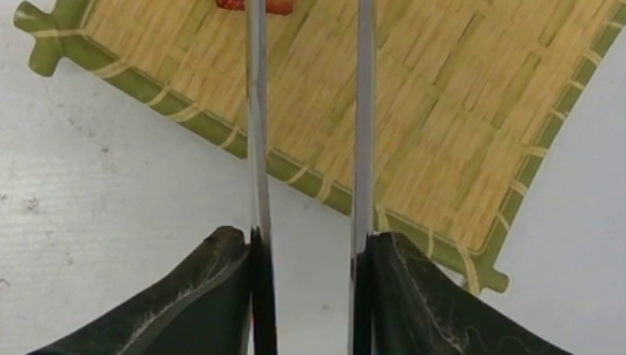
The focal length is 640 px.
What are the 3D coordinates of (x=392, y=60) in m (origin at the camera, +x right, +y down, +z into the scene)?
(0.033, -0.049, 0.265)

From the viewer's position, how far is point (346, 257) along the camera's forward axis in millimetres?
290

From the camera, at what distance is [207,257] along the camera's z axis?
0.392 ft

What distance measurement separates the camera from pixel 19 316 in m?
0.253

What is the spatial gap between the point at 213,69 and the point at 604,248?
0.228m

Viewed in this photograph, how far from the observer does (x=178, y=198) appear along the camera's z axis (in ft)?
0.853

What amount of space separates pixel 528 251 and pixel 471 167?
0.214 ft

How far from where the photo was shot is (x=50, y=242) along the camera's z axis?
24.9cm

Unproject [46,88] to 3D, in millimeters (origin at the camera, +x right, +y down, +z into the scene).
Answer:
(-98, -33, 234)

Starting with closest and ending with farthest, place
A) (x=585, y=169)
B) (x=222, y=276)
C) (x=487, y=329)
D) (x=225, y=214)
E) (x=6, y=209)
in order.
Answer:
1. (x=487, y=329)
2. (x=222, y=276)
3. (x=6, y=209)
4. (x=225, y=214)
5. (x=585, y=169)

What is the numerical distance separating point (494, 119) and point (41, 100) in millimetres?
189

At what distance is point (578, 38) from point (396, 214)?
0.116 m

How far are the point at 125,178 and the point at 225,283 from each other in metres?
0.160

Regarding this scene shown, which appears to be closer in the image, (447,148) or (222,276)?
(222,276)

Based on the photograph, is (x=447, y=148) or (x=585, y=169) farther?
(x=585, y=169)

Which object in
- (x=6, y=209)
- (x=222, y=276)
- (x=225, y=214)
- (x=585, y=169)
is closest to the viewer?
(x=222, y=276)

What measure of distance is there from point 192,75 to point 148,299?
0.500 ft

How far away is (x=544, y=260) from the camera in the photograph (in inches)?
12.77

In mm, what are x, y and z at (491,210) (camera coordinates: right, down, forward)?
(81, 15, 288)

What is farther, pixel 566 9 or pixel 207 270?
pixel 566 9

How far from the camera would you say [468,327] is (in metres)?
0.086

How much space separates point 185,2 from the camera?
0.757ft

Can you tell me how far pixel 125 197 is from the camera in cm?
25.3
